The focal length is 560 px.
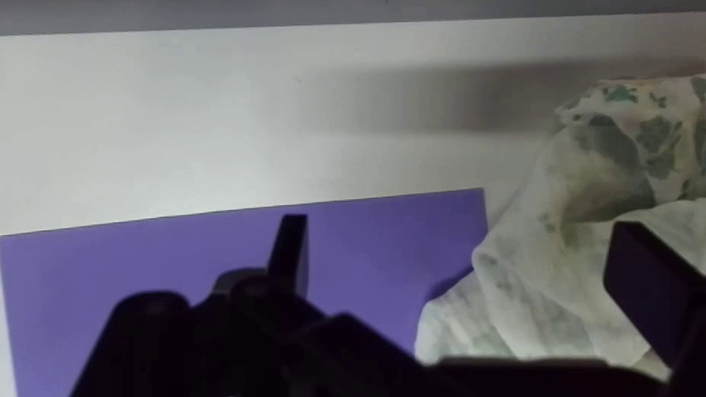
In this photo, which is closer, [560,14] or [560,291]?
[560,291]

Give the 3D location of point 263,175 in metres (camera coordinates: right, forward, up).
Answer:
(-0.047, 0.294, 0.012)

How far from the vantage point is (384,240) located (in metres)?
0.294

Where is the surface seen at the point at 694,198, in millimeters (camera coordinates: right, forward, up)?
(149, 244, 0)

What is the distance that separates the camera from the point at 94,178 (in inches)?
11.71

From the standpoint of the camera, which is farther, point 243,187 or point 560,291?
point 243,187

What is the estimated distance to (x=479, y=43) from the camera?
0.926ft

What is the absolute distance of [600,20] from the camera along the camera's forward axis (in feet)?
0.912

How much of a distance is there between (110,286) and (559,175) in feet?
0.771

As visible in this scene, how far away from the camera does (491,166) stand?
11.36 inches

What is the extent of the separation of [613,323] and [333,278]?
134 mm

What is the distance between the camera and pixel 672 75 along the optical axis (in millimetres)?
279

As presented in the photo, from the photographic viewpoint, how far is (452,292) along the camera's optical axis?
277 mm

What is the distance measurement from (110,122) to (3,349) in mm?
137

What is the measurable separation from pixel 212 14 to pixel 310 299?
157 millimetres

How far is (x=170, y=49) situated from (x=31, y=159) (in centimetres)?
9.6

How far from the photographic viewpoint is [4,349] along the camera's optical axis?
30.8 centimetres

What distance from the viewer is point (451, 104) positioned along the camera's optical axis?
0.286 metres

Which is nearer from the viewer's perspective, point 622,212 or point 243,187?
point 622,212

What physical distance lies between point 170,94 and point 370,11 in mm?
113

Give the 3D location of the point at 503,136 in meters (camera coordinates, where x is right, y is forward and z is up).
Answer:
(0.078, 0.287, 0.032)
